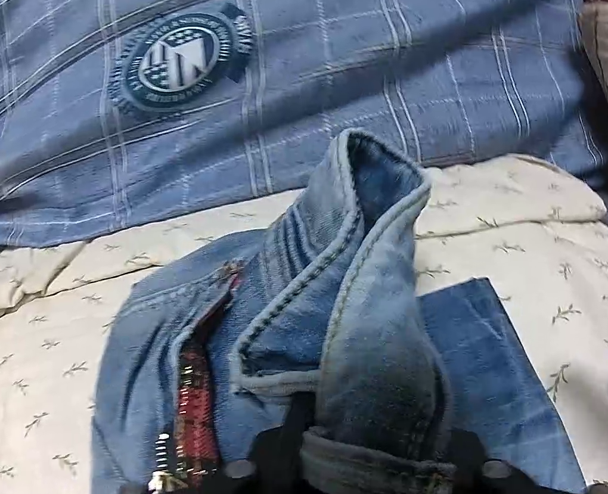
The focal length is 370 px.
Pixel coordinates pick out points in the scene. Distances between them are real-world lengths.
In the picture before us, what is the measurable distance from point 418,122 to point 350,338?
0.328m

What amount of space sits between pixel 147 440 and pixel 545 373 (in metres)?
0.203

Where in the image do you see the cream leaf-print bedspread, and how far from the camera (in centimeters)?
[547, 232], 25.8 centimeters

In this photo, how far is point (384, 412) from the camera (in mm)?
87

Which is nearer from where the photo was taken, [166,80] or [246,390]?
[246,390]

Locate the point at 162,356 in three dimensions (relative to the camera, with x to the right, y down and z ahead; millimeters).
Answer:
(-64, 45, 147)

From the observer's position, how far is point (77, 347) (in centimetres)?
23.1

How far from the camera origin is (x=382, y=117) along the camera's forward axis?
36.8cm

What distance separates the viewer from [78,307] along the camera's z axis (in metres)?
0.272

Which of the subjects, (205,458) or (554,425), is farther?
(554,425)

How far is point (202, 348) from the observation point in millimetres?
143

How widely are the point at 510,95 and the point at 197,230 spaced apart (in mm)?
384

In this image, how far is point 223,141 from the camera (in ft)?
1.176

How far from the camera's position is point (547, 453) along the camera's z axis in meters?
0.120

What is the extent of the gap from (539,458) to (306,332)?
0.404 ft

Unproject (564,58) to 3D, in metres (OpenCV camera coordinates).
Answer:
(0.341, -0.288, 0.368)

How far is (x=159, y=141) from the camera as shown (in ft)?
1.173

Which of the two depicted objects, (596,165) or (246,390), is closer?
(246,390)
